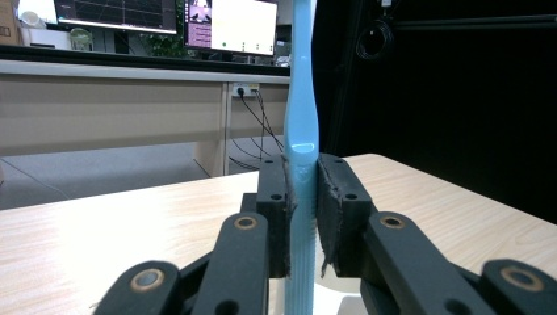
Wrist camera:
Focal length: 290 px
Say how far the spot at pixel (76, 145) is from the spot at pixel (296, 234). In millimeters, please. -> approx. 1560 millimeters
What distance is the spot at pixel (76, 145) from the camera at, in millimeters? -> approx. 1326 millimeters
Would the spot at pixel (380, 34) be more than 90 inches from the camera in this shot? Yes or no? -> no
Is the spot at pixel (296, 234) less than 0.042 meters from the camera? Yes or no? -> no
